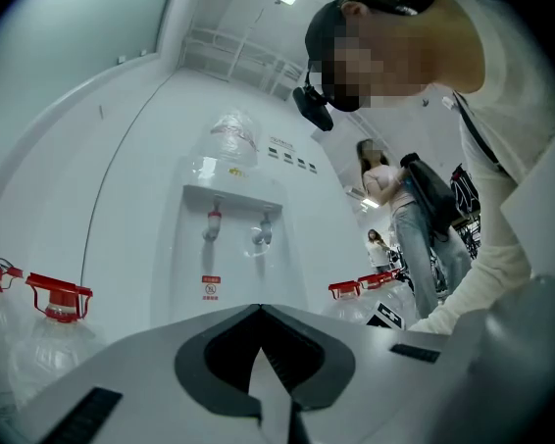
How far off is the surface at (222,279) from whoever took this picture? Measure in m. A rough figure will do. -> It's about 0.25 m away.
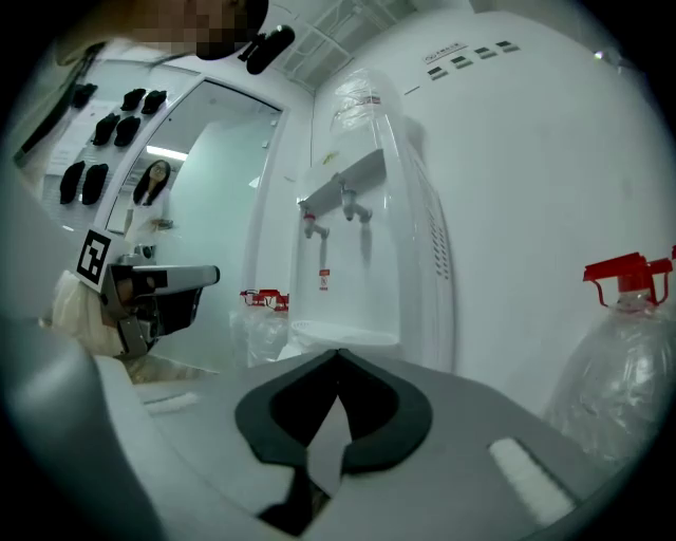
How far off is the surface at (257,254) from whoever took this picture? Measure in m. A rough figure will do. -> It's about 0.92 m away.
